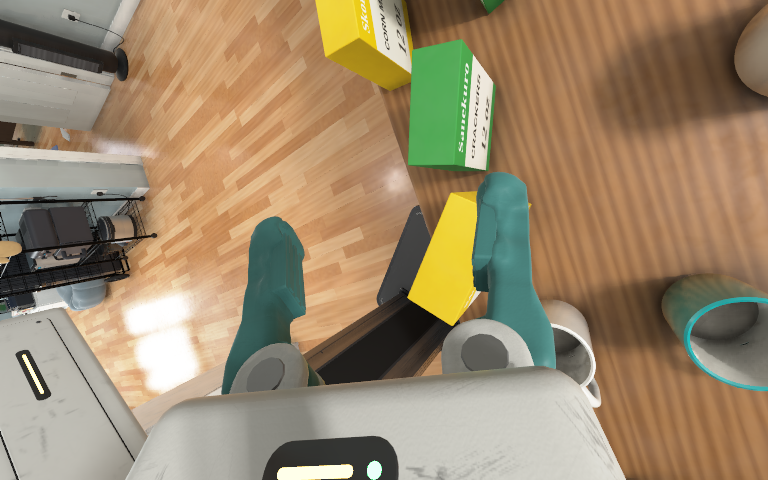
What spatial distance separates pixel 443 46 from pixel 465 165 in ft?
0.37

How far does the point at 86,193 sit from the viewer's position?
2.30 metres

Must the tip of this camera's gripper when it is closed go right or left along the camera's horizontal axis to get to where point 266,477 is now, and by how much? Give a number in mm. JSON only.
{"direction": "left", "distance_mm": 16}

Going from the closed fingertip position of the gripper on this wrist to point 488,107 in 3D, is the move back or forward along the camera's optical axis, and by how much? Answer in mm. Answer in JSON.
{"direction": "forward", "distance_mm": 251}

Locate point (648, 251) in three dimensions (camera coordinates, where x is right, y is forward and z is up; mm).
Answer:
(299, 340, -13)

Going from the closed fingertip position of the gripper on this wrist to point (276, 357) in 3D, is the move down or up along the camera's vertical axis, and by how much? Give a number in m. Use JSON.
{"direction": "down", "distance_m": 0.038}

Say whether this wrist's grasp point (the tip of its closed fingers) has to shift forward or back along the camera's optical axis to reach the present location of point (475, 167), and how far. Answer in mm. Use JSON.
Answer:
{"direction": "forward", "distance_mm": 233}

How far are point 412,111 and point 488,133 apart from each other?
0.14 meters

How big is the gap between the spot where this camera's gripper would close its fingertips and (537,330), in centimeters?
7.3

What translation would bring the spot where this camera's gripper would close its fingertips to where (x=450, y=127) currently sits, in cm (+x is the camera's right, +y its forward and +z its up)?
(6.3, 16.3, 9.7)

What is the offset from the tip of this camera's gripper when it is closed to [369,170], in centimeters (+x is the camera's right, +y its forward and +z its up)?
(-6.7, 127.2, 31.3)

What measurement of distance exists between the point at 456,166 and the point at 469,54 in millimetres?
105

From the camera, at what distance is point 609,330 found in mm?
371

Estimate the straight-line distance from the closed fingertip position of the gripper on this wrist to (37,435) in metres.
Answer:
0.31

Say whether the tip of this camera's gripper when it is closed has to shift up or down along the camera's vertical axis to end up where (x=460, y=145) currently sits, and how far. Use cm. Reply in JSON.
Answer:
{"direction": "up", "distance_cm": 8.5}

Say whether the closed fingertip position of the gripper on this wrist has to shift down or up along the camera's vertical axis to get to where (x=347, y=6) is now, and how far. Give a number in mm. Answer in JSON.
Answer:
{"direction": "up", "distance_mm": 241}

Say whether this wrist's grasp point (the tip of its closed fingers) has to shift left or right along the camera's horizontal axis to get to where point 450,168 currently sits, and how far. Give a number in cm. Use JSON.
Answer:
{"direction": "right", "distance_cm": 8.0}

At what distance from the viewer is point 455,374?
4.8 centimetres

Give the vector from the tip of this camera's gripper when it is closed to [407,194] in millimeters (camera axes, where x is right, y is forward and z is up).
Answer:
(103, 1190, 189)

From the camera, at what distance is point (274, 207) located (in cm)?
177.3
